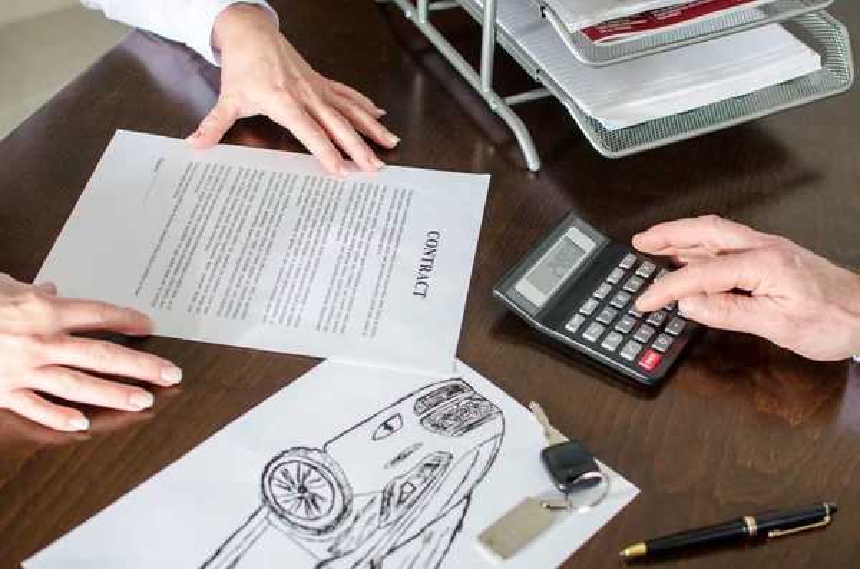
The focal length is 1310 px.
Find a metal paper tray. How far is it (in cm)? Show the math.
Pixel: (738, 106)
Endpoints: (589, 141), (850, 58)
Size in pixels = √((850 − 589)² + (141 − 58)²) = 274 px
Real size ≈ 21.7 cm
Distance = focal length × real size / size in pixels = 1310 × 21.7 / 274 = 103.7 cm
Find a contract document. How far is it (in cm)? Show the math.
Pixel: (274, 251)
Endpoints: (68, 225), (467, 277)
Size in pixels = √((467 − 68)² + (277 − 225)²) = 402 px
Real size ≈ 29.2 cm
Distance = focal length × real size / size in pixels = 1310 × 29.2 / 402 = 95.2 cm
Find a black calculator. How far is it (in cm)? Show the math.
Pixel: (596, 301)
Endpoints: (526, 255), (680, 356)
Size in pixels = √((680 − 526)² + (356 − 255)²) = 184 px
Real size ≈ 12.6 cm
Distance = focal length × real size / size in pixels = 1310 × 12.6 / 184 = 89.7 cm
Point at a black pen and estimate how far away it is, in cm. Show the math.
Pixel: (738, 531)
Endpoints: (618, 553), (833, 510)
Size in pixels = √((833 − 618)² + (553 − 510)²) = 219 px
Real size ≈ 13.3 cm
Distance = focal length × real size / size in pixels = 1310 × 13.3 / 219 = 79.6 cm
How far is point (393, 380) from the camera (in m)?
0.86
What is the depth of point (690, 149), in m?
1.06
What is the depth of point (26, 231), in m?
0.95
